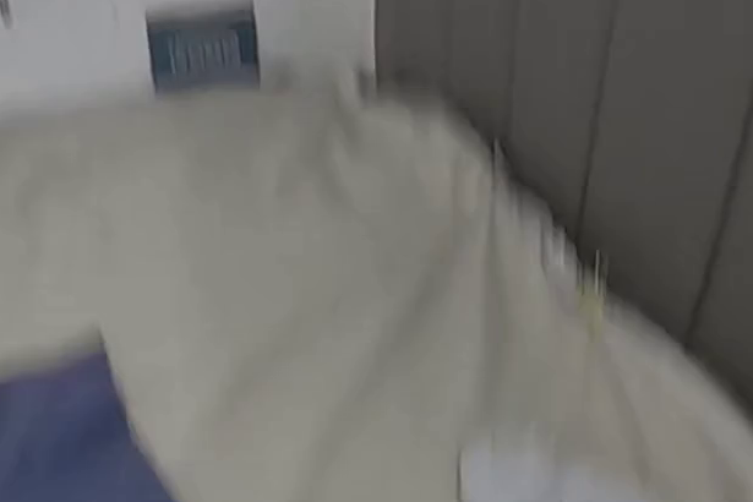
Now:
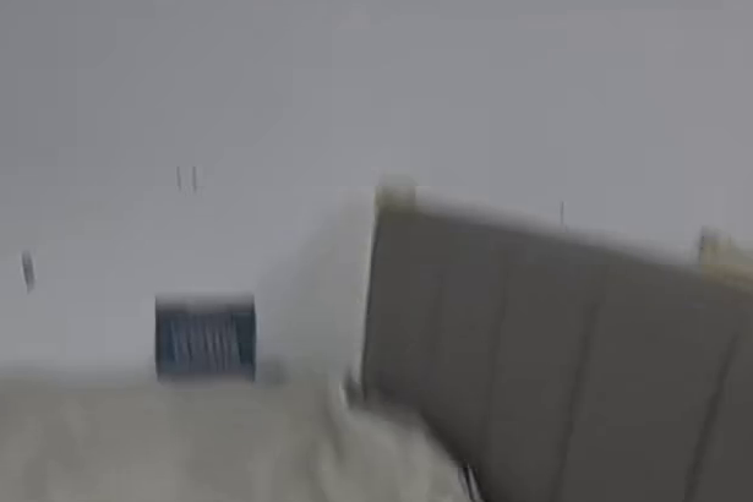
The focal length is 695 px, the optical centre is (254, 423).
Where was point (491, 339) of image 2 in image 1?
[507, 7]
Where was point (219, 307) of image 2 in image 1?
[215, 14]
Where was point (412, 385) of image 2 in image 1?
[429, 64]
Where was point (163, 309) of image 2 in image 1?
[154, 23]
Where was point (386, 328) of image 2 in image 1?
[395, 16]
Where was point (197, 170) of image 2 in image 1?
out of view
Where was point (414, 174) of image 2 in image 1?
out of view
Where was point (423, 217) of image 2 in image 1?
out of view
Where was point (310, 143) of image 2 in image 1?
out of view
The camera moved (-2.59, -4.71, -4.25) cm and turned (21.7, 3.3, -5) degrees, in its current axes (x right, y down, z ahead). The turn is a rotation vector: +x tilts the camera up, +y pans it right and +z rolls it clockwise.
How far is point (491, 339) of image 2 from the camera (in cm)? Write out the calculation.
Same point in image 1: (507, 7)
Lens distortion: too large to triangulate
Estimated depth ≈ 70.4 cm
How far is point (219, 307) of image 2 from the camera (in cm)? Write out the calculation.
Same point in image 1: (215, 14)
Lens distortion: too large to triangulate
Estimated depth ≈ 120.2 cm
